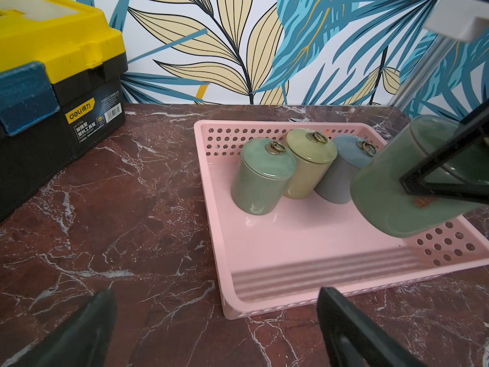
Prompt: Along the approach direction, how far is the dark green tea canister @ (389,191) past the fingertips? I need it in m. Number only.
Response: 0.107

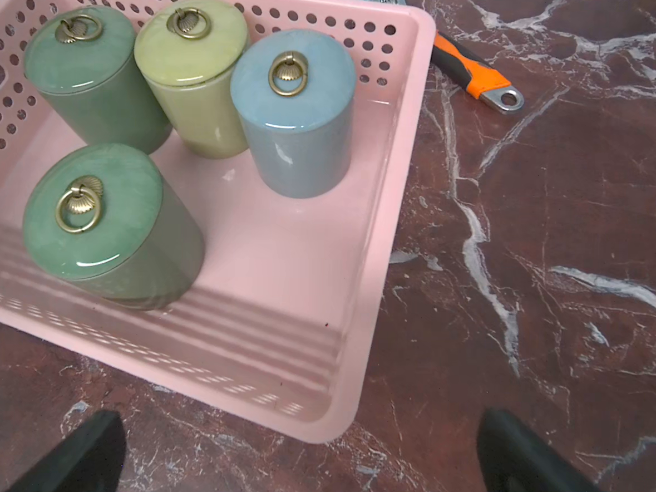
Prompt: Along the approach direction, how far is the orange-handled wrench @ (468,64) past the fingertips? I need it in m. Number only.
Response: 0.281

